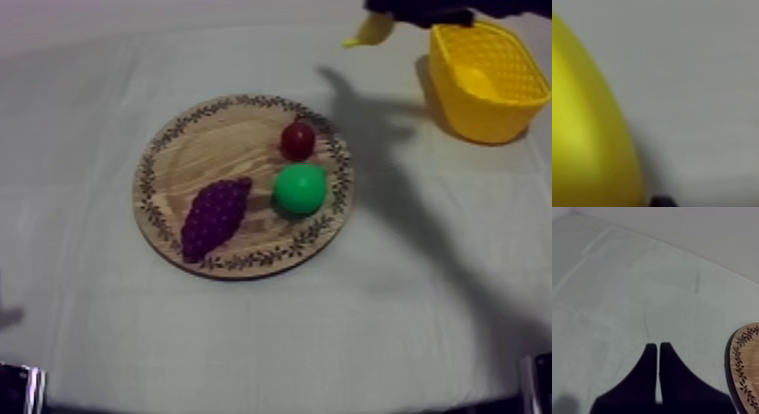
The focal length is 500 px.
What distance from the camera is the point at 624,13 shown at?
1.402ft

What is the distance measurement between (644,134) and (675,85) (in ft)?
0.15

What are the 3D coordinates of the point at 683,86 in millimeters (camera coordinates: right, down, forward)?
(22, -13, 387)

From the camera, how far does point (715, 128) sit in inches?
14.49

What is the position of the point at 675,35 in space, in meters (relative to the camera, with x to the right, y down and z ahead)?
(0.017, -0.057, 0.409)

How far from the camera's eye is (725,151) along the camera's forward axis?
35.9 centimetres

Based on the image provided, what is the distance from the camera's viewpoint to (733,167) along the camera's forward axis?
0.35 metres

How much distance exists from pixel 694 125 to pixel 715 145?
2.3cm

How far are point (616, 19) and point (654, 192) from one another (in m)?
0.16

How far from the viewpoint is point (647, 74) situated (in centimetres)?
39.7

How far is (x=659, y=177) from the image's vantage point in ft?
1.18

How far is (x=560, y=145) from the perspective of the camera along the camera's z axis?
0.12m

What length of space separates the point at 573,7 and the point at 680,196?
0.660 feet

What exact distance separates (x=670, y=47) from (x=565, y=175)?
0.957 feet

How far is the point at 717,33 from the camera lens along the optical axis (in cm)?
40.3

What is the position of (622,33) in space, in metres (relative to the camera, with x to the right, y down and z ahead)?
(-0.028, -0.060, 0.419)

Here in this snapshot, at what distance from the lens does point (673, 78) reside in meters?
0.39
